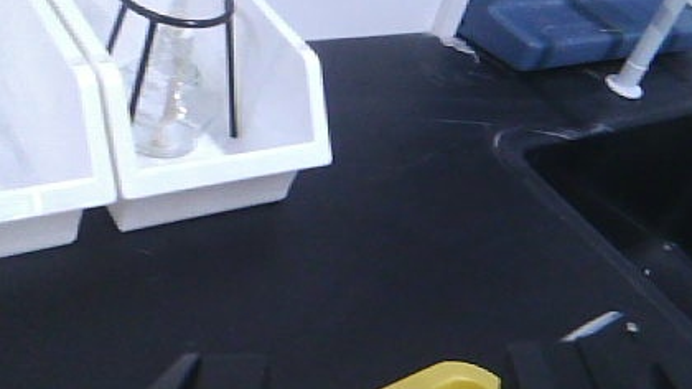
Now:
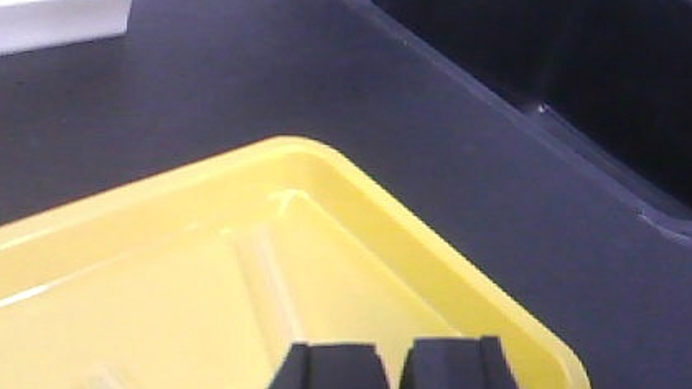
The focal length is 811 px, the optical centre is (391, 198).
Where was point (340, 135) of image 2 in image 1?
[497, 342]
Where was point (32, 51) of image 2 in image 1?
[193, 221]
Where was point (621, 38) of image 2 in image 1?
out of view
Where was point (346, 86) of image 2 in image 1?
[502, 274]
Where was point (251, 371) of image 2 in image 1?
out of view
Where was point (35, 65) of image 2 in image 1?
[195, 239]
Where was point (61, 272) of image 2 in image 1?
out of view
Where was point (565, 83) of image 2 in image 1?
out of view
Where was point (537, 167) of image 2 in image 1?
out of view
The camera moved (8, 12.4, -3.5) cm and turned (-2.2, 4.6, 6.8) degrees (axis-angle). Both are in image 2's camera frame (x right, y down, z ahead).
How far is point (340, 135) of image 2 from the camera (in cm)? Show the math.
Match in image 1: (497, 342)
Lens distortion: small
With the camera's turn undone = (497, 342) rotated by (2.2, -4.6, -6.8) degrees = (445, 300)
Shift in y = 300 - 135 = 165 px
Pixels from centre = 300 - 198 = 102 px
Depth = (focal length · move down - pixels from centre · move ahead) / shift = (811 · 12.4 - 102 · (-3.5)) / 165 = (10056.4 - (-357)) / 165 = 10413.4 / 165 = 63.1 cm
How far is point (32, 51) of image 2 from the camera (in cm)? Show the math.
Match in image 1: (193, 221)
Lens distortion: small
With the camera's turn undone = (193, 221) rotated by (2.2, -4.6, -6.8) degrees = (125, 218)
Shift in y = 218 - 51 = 167 px
Pixels from centre = 218 - 198 = 20 px
Depth = (focal length · move down - pixels from centre · move ahead) / shift = (811 · 12.4 - 20 · (-3.5)) / 167 = (10056.4 - (-70)) / 167 = 10126.4 / 167 = 60.6 cm
